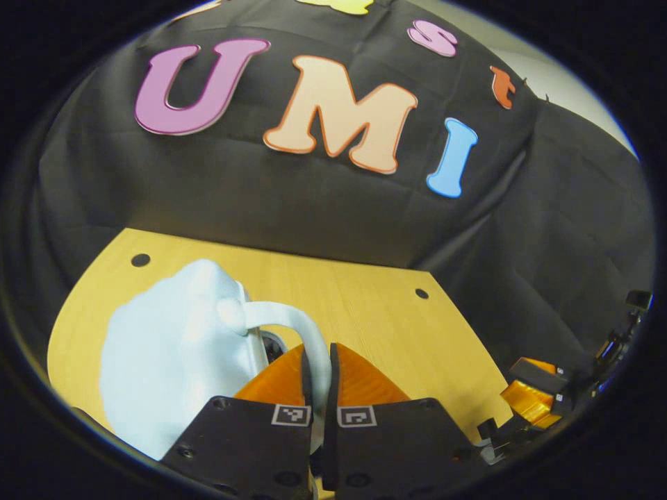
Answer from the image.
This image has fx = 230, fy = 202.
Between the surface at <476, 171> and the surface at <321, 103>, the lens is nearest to the surface at <321, 103>.
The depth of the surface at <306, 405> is 70 mm.
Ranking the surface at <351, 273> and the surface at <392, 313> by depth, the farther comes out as the surface at <351, 273>.
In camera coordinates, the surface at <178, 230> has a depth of 531 mm.
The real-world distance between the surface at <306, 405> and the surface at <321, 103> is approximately 546 mm.
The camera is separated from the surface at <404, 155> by 546 mm.
